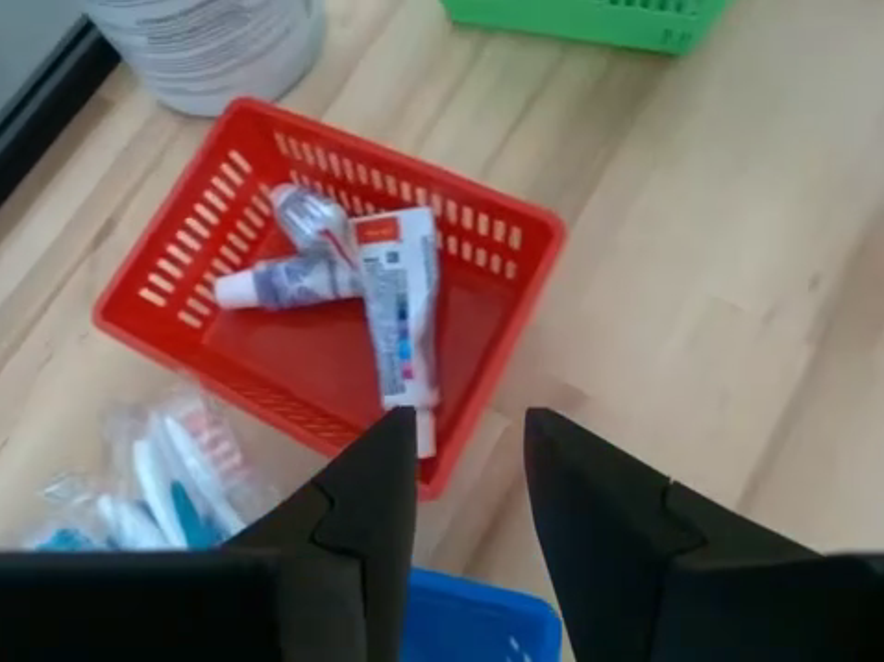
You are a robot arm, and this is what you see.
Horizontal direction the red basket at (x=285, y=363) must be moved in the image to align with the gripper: right.
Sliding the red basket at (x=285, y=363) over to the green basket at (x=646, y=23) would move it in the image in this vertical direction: up.
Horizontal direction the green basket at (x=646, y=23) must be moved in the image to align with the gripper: left.
